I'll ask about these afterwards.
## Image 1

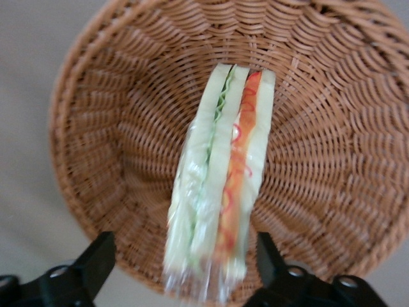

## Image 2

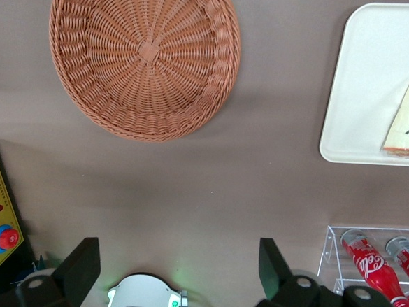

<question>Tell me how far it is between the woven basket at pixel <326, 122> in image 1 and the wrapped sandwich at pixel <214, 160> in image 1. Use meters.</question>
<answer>0.117</answer>
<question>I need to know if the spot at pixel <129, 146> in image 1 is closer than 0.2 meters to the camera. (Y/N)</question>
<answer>N</answer>
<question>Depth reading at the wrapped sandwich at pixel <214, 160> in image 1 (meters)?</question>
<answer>0.149</answer>
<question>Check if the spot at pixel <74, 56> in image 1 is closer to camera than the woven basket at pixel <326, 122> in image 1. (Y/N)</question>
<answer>Y</answer>
